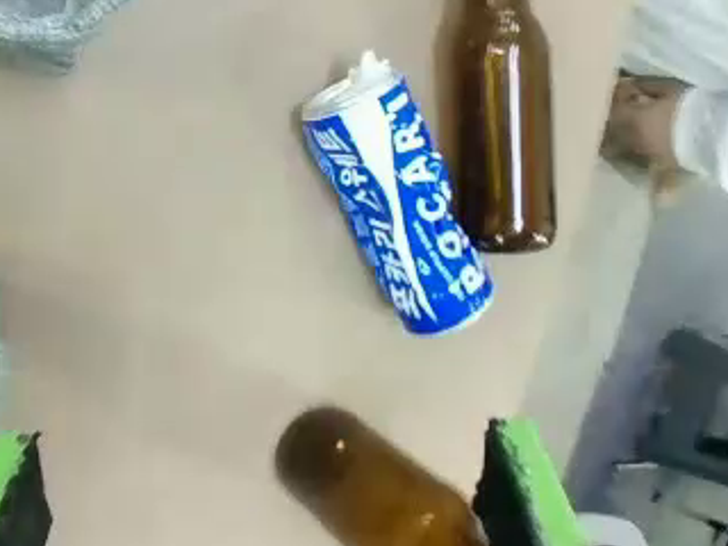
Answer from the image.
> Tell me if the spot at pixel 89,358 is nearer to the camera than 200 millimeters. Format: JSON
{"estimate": false}
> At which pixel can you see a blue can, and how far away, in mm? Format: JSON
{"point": [394, 205], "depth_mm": 381}
